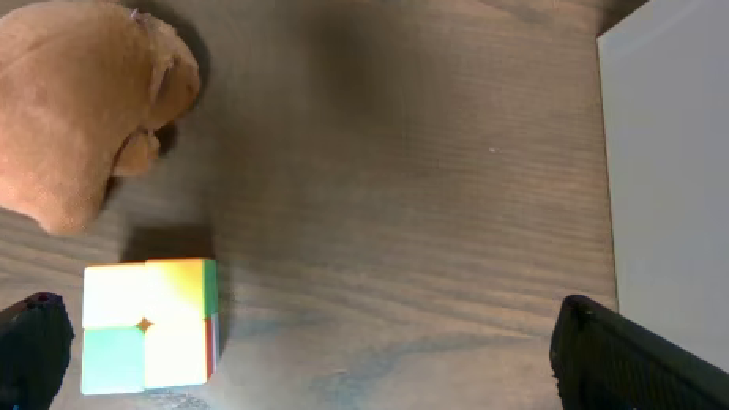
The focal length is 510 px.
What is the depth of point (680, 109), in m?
0.242
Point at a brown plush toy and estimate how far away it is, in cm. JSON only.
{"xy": [49, 101], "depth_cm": 19.5}
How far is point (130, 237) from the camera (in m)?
0.262
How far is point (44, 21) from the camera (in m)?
0.202
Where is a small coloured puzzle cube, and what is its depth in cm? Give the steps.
Location: (150, 316)
Opposite edges: (150, 260), (150, 387)
Apparent size = 387 - 260 = 127 px
Actual size ≈ 4.8 cm
Distance = focal length × actual size / apparent size = 510 × 4.8 / 127 = 19.3 cm
